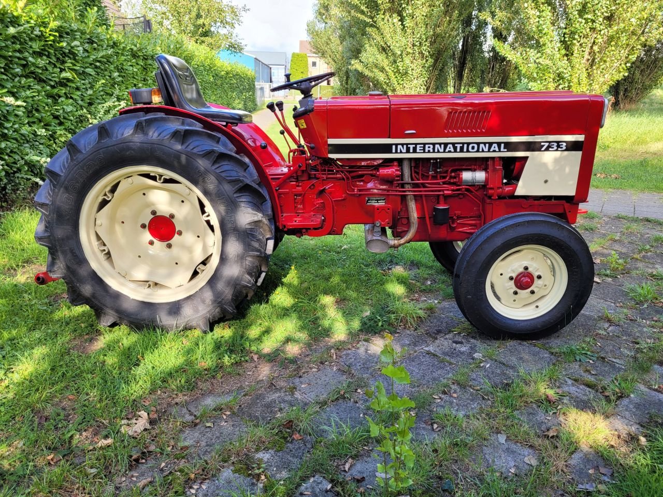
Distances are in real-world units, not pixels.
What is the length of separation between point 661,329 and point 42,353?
384 centimetres

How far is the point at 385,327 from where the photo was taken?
9.75 feet

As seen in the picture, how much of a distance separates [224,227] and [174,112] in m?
0.97

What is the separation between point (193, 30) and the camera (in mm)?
24906

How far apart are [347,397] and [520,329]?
3.92ft

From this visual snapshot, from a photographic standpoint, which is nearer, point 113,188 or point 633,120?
point 113,188

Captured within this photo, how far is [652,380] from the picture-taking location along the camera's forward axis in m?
2.37

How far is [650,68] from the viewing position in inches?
541

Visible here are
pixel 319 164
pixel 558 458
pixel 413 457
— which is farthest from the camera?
pixel 319 164

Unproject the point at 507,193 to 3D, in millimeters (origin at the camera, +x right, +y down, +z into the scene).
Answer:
(1153, -361, 2912)

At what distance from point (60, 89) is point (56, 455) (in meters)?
4.73

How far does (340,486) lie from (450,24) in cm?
1295

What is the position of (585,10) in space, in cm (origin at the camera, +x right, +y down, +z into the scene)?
(508, -478, 892)

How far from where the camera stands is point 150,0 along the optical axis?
24.2 metres

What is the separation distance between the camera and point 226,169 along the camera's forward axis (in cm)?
264

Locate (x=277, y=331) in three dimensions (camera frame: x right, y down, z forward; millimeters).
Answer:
(-346, 537, 2875)

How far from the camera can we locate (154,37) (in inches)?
335

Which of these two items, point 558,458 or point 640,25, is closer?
point 558,458

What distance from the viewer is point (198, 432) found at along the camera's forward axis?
2.04 m

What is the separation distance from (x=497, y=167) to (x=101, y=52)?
5.52m

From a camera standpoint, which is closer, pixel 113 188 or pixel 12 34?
pixel 113 188

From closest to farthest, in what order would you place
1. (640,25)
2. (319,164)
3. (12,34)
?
(319,164) → (12,34) → (640,25)

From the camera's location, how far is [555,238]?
8.44 feet
